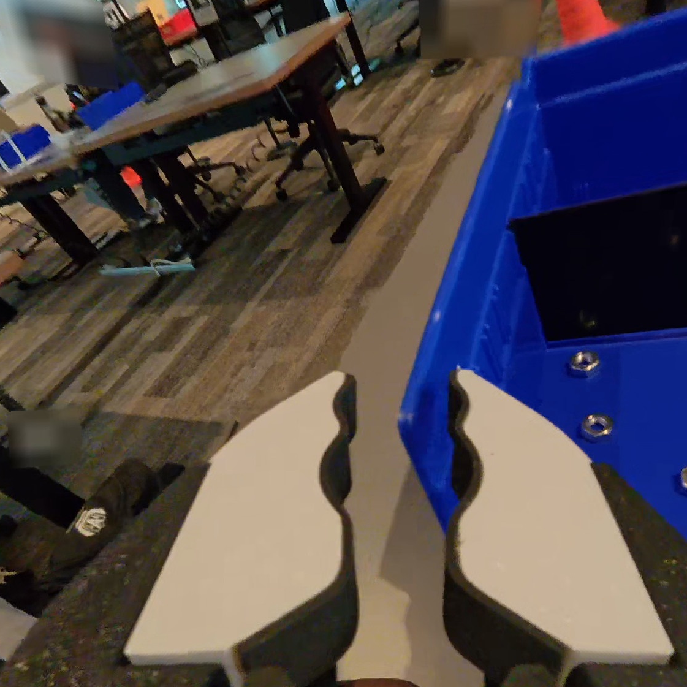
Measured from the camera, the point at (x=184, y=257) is 2.97m away.
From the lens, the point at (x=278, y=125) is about 4.31m away.
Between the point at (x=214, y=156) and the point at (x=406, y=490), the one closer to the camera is the point at (x=406, y=490).
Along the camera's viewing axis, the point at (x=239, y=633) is 0.06m out.
